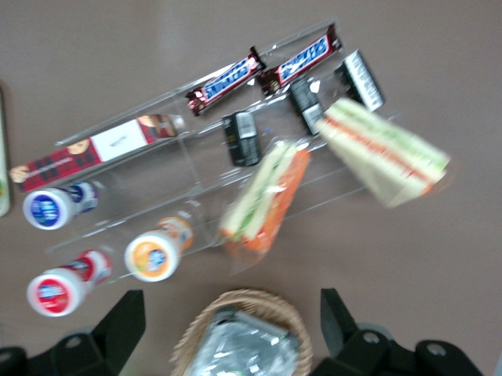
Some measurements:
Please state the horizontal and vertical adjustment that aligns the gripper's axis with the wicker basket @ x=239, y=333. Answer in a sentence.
In the gripper's own frame, pointing the fingers straight at the wicker basket @ x=239, y=333 calls for a shift of 0.7 in to the left and 9.7 in down.
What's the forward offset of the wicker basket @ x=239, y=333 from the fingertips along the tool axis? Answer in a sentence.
To be level with the wicker basket @ x=239, y=333, the gripper must still advance 13.4 in.
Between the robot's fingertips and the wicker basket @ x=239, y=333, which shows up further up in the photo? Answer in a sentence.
The robot's fingertips are further up in the photo.
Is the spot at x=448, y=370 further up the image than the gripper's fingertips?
No.
